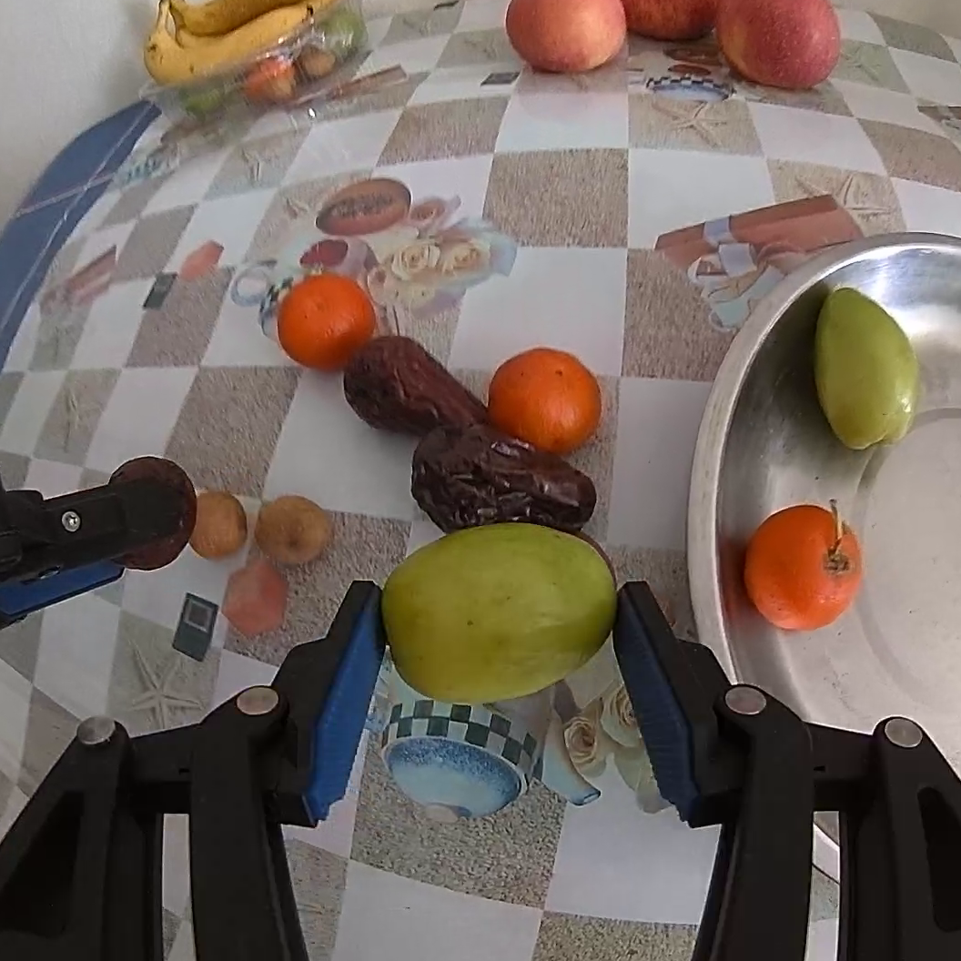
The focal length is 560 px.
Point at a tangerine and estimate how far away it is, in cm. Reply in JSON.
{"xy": [327, 317], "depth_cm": 19.9}
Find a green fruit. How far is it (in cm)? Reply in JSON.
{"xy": [489, 612], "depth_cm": 10.1}
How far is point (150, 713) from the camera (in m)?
0.18
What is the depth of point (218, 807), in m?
0.05
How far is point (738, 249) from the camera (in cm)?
20.2
